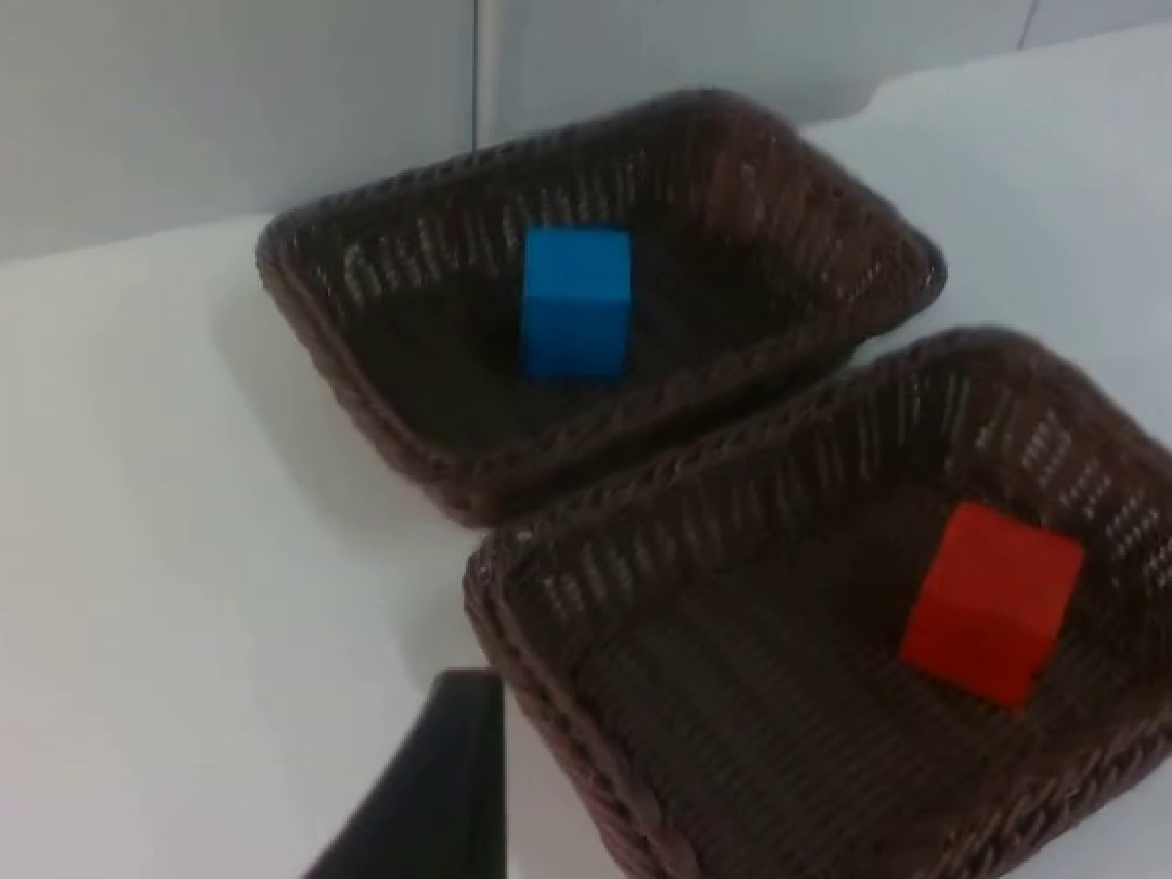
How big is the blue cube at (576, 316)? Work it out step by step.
Actual span ≈ 6.9 cm
Edges: (576, 228), (576, 376)
Span in the image = 376 − 228 = 148 px
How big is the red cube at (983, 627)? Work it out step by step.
Actual span ≈ 6.8 cm
Edges: (960, 686), (1025, 524)
Span in the image = √((1025 − 960)² + (686 − 524)²) = 175 px
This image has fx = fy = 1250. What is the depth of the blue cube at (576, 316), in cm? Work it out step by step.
Distance from the camera = focal length × actual span / span in the image = 1250 × 6.9 / 148 = 58.3 cm
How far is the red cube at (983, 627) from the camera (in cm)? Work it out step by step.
Distance from the camera = focal length × actual span / span in the image = 1250 × 6.8 / 175 = 48.6 cm
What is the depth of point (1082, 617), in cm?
52.6
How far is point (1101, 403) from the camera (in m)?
0.542
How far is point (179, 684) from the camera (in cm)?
49.9
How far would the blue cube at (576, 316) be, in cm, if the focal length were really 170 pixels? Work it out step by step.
Distance from the camera = focal length × actual span / span in the image = 170 × 6.9 / 148 = 7.9 cm
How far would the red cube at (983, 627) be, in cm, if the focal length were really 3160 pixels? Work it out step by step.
Distance from the camera = focal length × actual span / span in the image = 3160 × 6.8 / 175 = 122.8 cm
